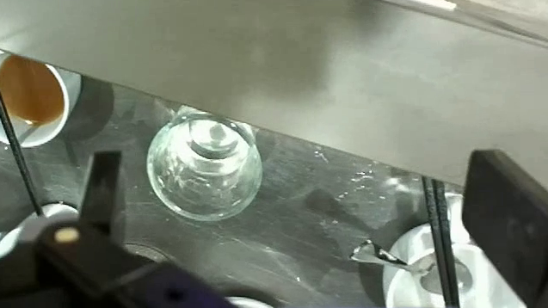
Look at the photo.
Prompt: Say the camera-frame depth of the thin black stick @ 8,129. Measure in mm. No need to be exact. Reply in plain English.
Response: 513 mm, roughly.

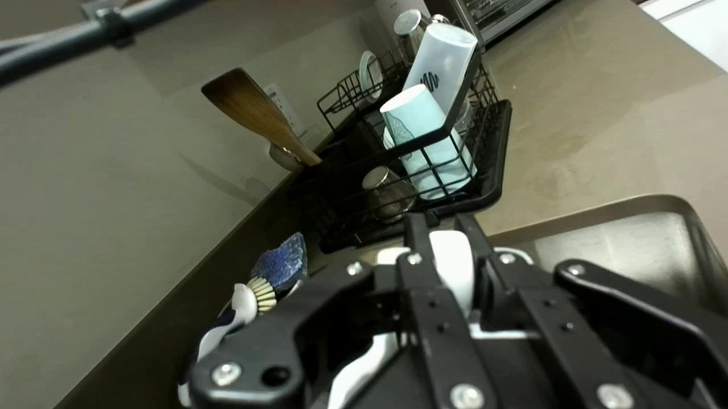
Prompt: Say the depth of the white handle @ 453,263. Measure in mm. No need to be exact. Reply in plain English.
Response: 137 mm, roughly.

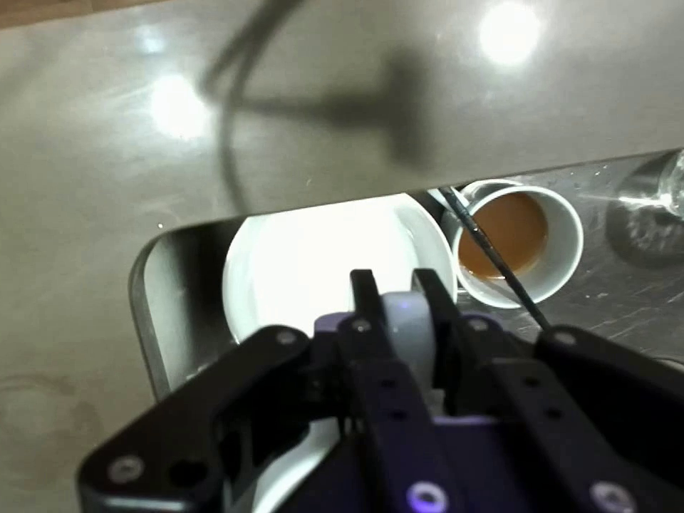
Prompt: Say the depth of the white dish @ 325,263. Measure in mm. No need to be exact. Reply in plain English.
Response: 363 mm, roughly.

